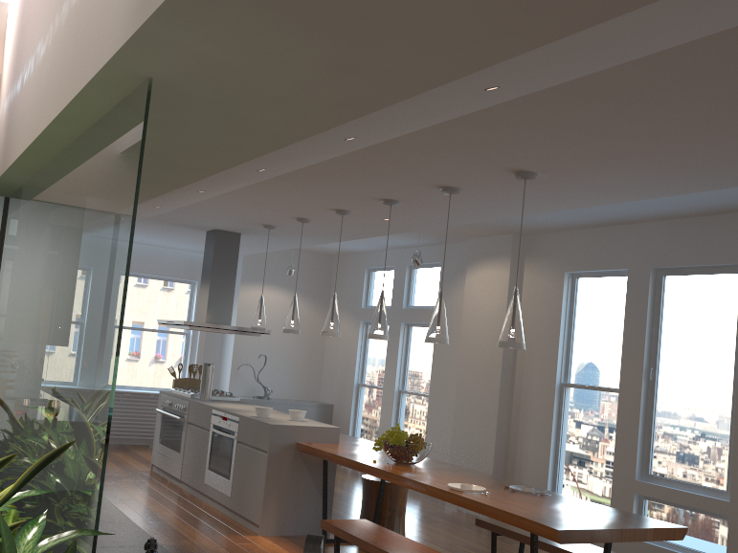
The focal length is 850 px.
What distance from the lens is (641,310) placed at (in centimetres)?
681

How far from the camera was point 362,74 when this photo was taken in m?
2.57

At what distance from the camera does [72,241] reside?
3612 mm

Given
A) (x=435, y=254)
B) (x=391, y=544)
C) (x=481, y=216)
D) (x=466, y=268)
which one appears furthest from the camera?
(x=435, y=254)

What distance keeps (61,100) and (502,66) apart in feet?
6.14

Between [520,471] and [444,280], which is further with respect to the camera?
[444,280]

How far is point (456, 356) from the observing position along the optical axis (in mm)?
8875

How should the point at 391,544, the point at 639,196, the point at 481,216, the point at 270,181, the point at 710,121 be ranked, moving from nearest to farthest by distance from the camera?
1. the point at 710,121
2. the point at 391,544
3. the point at 639,196
4. the point at 270,181
5. the point at 481,216

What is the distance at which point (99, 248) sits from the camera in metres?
3.14

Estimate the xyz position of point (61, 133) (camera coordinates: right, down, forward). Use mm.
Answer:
(-1365, -636, 3769)

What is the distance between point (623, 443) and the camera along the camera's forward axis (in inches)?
267

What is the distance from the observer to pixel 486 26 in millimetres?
2123

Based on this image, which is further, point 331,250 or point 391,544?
point 331,250

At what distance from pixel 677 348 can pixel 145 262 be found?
6.79 m

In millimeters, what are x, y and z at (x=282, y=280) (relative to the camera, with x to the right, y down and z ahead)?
(-1136, 57, 11184)

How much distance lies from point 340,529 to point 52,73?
9.73ft

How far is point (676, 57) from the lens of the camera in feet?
9.48

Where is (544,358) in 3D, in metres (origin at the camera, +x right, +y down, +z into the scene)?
(1.59, 0.74, 7.72)

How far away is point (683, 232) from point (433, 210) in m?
1.97

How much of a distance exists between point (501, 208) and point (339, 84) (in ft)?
11.1

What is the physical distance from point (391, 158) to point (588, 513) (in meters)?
2.19

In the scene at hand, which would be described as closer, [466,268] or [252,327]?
[252,327]

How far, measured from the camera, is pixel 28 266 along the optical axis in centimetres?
463
